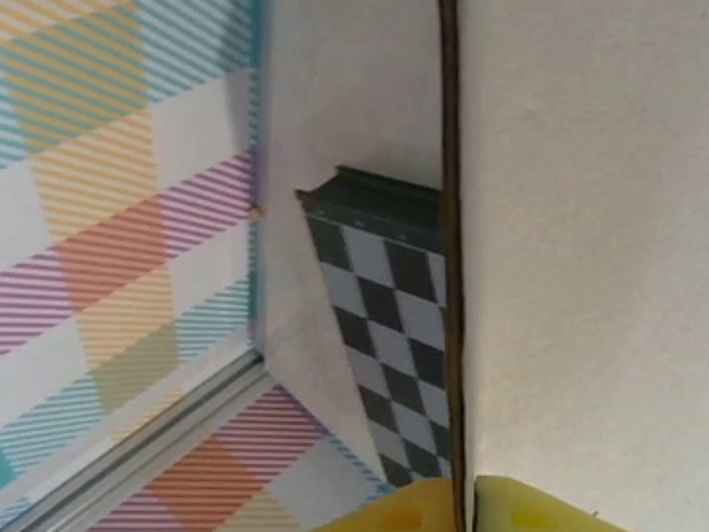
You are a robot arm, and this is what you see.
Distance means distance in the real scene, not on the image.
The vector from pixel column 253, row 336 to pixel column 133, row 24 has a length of 455 millimeters.
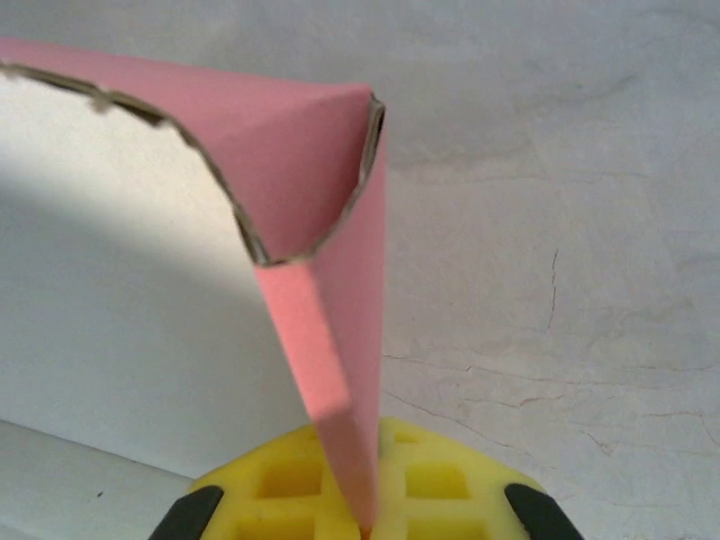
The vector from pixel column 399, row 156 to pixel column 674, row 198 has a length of 180 millimeters.
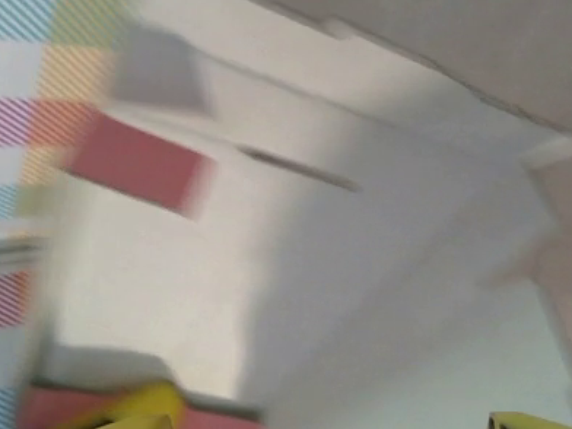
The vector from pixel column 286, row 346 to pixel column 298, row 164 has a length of 119 millimeters.
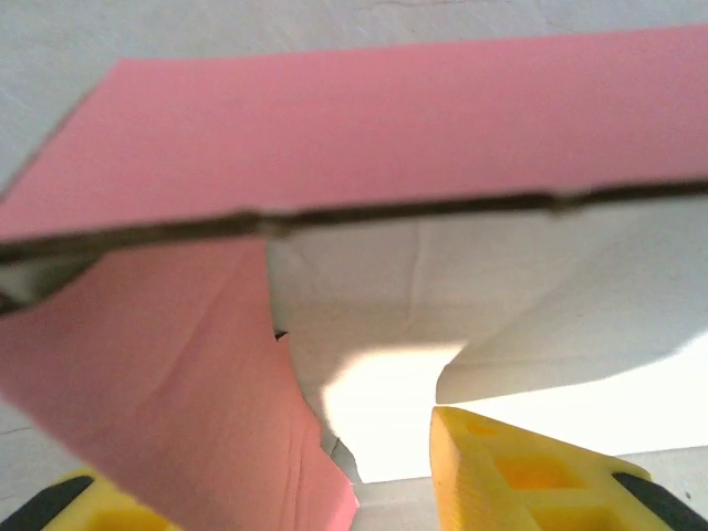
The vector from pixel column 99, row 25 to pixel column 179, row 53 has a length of 22 millimeters.
